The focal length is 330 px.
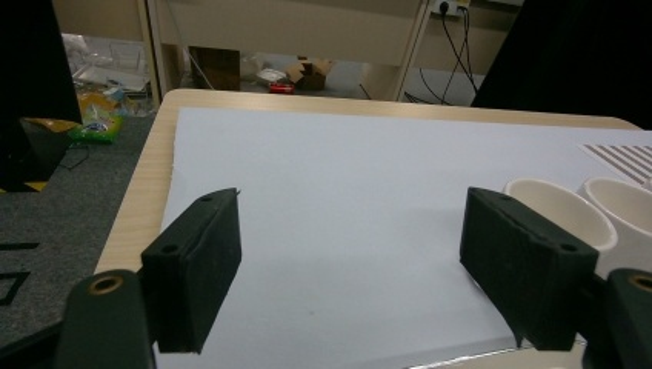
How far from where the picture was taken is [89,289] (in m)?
0.061

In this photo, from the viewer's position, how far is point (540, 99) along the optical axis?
1.308 m

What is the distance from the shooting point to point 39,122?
1.367 meters

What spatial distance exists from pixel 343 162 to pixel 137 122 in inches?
60.29

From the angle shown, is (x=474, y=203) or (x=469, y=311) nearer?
(x=474, y=203)

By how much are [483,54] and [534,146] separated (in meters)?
1.498

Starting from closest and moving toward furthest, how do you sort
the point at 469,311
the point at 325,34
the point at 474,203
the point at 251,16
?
the point at 474,203
the point at 469,311
the point at 251,16
the point at 325,34

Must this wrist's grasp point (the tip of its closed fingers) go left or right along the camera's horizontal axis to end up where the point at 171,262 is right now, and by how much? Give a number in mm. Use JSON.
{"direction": "left", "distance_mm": 40}

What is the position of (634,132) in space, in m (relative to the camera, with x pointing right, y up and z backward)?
(0.480, 0.081, -0.515)

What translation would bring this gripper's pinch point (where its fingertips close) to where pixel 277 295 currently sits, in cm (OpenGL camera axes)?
(-3.9, -6.1, -9.3)

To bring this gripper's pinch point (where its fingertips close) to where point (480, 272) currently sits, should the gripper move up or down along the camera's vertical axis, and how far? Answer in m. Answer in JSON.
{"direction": "down", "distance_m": 0.018}

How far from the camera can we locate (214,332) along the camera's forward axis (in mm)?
183

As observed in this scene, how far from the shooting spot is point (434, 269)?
0.241m

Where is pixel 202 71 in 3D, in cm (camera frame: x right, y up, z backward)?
(-64.2, 59.3, -173.5)

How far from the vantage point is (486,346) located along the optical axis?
201mm

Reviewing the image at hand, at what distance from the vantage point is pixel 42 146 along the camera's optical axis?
4.182 ft

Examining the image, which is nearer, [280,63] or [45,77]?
[45,77]

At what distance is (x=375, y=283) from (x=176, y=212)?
0.154 meters

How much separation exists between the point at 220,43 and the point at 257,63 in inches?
26.18

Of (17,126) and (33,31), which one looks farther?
(17,126)

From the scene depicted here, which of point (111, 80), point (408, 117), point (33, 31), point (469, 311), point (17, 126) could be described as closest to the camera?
point (469, 311)

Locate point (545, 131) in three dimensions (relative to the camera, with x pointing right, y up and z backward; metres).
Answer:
(0.310, 0.076, -0.467)

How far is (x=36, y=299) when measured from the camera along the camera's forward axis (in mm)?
862

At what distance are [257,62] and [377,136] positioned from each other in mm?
1974

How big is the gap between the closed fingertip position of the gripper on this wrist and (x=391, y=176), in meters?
0.218

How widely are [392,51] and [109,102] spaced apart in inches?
53.31

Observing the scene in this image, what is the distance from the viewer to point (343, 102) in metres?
0.475
